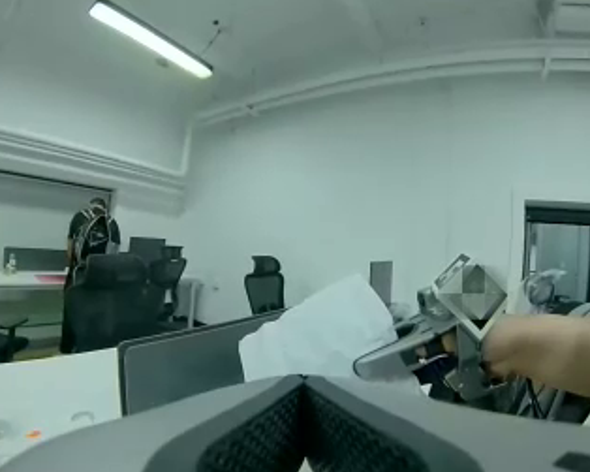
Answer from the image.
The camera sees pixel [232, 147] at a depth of 3.63 metres.
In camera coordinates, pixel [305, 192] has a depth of 2.97 metres.
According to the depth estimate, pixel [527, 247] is 1.95 metres from the camera.
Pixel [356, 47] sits 2.70 metres from the camera.
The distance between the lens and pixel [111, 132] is 2.97 metres.
